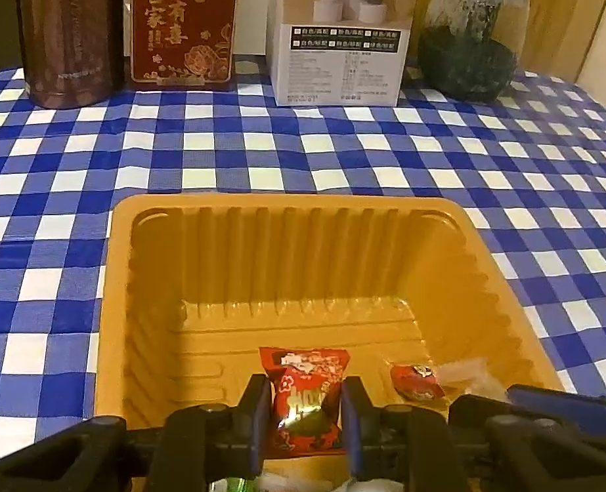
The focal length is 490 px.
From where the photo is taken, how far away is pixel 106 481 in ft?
0.244

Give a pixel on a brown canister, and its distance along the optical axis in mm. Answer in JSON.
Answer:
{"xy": [73, 10], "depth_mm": 386}

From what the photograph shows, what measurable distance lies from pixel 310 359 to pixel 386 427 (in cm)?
6.0

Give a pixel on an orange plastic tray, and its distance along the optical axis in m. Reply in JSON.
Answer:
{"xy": [295, 245], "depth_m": 0.290}

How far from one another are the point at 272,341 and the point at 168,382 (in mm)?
69

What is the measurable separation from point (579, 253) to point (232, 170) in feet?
1.006

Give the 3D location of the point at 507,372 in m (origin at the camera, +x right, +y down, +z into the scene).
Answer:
(0.107, 0.065, 0.235)

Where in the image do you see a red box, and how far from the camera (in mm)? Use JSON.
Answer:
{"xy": [184, 12], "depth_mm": 429}

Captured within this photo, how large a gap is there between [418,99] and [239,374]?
0.399m

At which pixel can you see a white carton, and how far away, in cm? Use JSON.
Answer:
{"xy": [343, 12], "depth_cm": 42.9}

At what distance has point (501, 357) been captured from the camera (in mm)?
241

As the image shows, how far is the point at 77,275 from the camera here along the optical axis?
29.7 centimetres

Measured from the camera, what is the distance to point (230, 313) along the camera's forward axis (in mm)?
294

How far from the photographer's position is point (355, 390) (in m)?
0.128

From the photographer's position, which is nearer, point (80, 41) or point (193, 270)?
point (193, 270)

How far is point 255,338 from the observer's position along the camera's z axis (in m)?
0.284

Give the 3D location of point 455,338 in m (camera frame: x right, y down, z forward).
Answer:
(0.090, 0.054, 0.276)

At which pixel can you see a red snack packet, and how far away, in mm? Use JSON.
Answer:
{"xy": [305, 389], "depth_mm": 148}

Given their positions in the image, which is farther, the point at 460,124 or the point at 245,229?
the point at 460,124

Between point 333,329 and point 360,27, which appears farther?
point 360,27

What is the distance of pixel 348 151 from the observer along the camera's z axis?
1.446 ft

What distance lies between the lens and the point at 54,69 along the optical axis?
0.415 m

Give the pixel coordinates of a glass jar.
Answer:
(475, 30)
